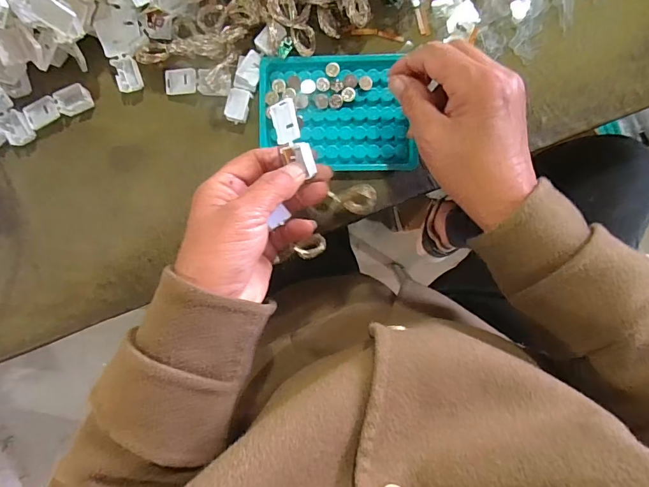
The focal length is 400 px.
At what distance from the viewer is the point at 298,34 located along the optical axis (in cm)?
32.8

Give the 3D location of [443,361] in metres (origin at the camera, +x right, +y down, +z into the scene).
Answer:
(0.067, 0.066, 0.223)

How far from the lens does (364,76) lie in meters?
0.324

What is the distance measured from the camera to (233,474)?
17.2 cm

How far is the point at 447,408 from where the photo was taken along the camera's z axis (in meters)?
0.217

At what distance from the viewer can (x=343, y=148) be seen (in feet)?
1.090

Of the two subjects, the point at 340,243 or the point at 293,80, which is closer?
the point at 293,80

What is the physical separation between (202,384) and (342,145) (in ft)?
0.689

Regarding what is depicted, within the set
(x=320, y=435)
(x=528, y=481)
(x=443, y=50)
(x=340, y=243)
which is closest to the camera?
(x=528, y=481)

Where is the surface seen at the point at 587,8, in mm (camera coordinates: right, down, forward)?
(212, -189, 321)

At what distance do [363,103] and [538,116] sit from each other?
14.5cm

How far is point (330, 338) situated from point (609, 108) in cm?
30.3

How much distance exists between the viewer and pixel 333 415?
0.650 ft

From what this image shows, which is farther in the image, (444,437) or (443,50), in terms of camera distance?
(443,50)

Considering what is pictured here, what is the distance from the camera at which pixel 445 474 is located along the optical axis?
0.603 feet

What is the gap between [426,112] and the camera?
264mm

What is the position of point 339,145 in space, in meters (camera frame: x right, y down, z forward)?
(0.012, -0.082, 0.332)

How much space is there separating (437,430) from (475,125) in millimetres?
176

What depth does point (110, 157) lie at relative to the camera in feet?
1.112

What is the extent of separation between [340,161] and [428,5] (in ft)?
0.480

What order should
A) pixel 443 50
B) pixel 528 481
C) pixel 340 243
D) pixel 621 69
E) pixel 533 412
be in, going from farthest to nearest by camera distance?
pixel 340 243 > pixel 621 69 > pixel 443 50 > pixel 533 412 > pixel 528 481

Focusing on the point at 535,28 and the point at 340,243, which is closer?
the point at 535,28

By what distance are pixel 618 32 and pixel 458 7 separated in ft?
0.427
